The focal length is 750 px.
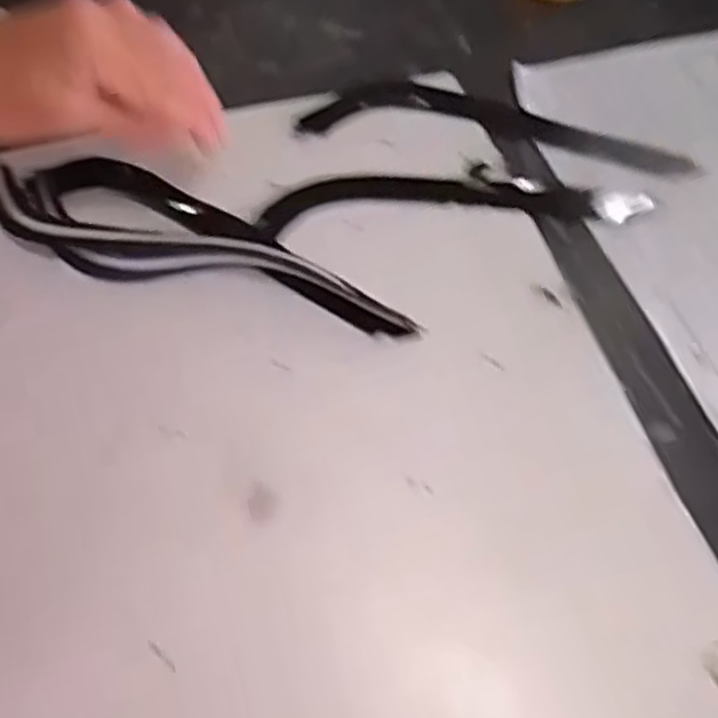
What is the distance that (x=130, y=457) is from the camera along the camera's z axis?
32.5cm

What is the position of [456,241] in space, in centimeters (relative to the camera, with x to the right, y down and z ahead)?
(4.7, -6.1, 39.4)

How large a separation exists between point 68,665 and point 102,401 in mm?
110

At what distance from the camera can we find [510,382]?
14.12 inches

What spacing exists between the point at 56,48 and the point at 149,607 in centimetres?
24.2

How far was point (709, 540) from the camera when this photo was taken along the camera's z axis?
13.68 inches

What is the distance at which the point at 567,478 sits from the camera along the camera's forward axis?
1.136ft

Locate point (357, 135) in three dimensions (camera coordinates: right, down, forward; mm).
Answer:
(-2, -126, 415)

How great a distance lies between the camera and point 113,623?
0.327m

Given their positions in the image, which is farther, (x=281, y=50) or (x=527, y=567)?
(x=281, y=50)

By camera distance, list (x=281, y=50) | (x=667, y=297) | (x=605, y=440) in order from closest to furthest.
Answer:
(x=605, y=440) → (x=667, y=297) → (x=281, y=50)

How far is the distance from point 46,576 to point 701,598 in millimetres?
259

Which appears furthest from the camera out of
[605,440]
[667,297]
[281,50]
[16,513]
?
[281,50]

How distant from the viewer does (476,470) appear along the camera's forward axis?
1.126 ft

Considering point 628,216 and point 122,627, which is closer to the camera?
point 122,627

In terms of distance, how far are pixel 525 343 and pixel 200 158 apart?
191mm

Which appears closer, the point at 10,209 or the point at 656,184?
the point at 10,209

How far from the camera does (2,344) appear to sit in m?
0.334

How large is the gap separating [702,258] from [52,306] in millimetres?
318

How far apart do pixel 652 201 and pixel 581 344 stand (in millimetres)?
100

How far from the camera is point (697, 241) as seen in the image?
410mm

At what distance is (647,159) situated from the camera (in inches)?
17.06

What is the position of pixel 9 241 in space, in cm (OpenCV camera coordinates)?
(-18.1, -6.0, 35.7)
